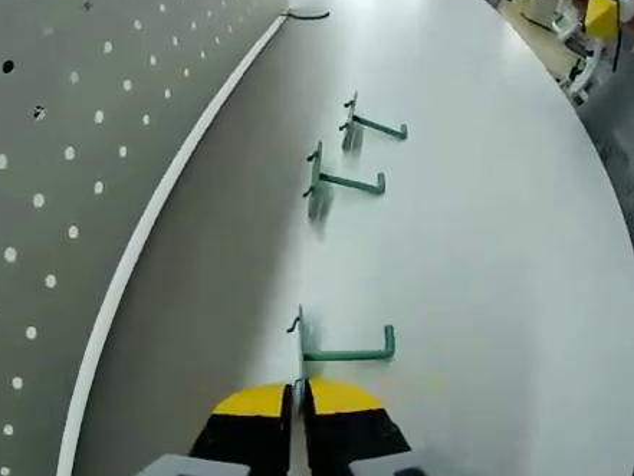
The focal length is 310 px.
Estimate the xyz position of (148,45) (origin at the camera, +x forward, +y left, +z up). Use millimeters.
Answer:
(126, 92, 110)

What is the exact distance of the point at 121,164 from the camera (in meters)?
0.134

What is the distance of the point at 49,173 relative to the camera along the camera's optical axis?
0.088 meters

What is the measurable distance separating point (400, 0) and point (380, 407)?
1.746ft

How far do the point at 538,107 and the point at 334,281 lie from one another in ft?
0.877

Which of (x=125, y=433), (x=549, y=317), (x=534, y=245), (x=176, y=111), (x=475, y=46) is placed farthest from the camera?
(x=475, y=46)

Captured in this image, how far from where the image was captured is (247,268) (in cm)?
15.1

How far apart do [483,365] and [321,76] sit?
0.241 metres

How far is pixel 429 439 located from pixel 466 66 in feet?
1.033

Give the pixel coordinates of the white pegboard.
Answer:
(2,177)

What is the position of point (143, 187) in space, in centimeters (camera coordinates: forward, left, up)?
(15.5, 10.1, 3.0)

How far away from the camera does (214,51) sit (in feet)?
0.643

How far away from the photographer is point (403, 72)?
0.238m

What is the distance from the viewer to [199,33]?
0.169 m

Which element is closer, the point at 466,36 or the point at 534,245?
the point at 534,245

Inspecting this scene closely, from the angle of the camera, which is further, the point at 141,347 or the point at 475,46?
the point at 475,46

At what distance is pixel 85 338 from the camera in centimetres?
11.8

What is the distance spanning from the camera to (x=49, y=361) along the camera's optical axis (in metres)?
0.092

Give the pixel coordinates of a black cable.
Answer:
[295, 16]
